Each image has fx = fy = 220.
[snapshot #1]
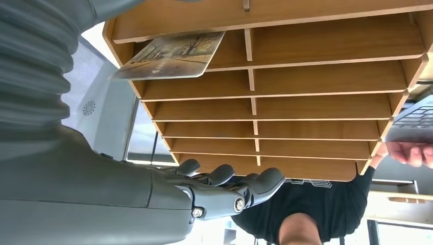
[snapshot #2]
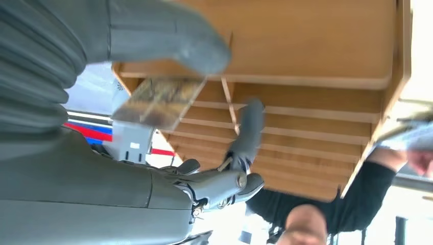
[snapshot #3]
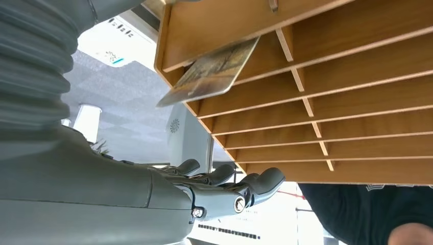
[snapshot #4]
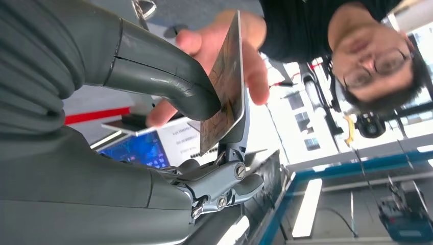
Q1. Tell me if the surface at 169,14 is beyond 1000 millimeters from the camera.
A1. yes

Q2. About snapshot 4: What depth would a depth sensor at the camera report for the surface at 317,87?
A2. approximately 1911 millimeters

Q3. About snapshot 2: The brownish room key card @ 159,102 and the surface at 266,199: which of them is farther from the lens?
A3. the surface at 266,199

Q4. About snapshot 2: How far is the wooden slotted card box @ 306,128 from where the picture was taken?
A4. approximately 166 millimeters

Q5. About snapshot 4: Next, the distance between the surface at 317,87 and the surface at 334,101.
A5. approximately 185 millimeters

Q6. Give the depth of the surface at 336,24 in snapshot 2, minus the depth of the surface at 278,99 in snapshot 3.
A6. -30 millimeters

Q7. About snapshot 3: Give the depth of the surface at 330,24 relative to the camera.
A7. approximately 126 millimeters

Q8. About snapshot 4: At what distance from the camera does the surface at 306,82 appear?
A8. approximately 1969 millimeters

